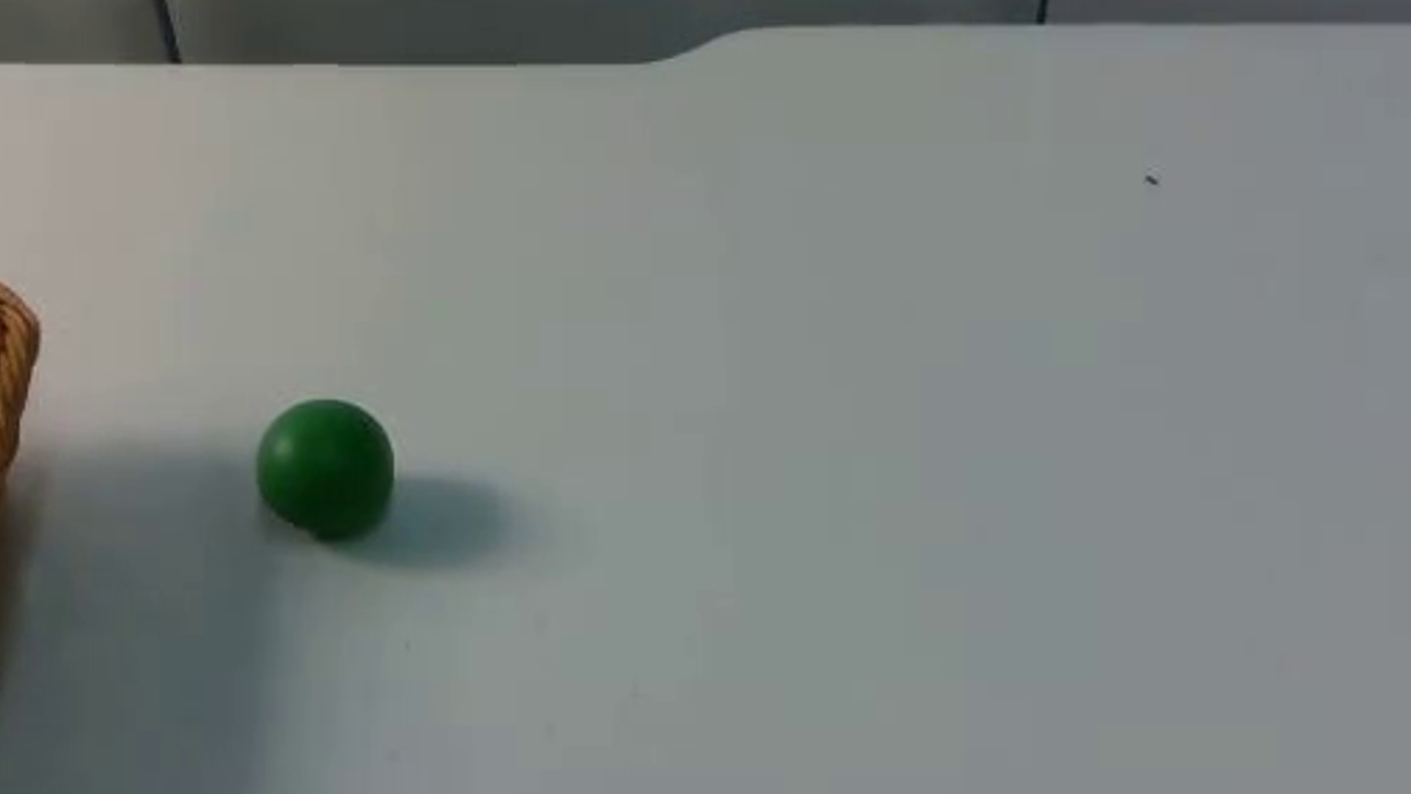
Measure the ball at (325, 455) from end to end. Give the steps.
Real span ≈ 4.4 cm
Edge pixels: (325, 401), (325, 538)
Span in pixels = 538 - 401 = 137 px
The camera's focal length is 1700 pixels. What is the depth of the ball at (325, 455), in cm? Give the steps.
Distance = focal length · real span / span in pixels = 1700 · 4.4 / 137 = 54.6 cm
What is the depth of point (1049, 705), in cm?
48.9
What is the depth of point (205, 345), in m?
0.63
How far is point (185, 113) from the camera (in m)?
0.74
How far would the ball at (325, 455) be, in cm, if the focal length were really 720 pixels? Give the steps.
Distance = focal length · real span / span in pixels = 720 · 4.4 / 137 = 23.1 cm
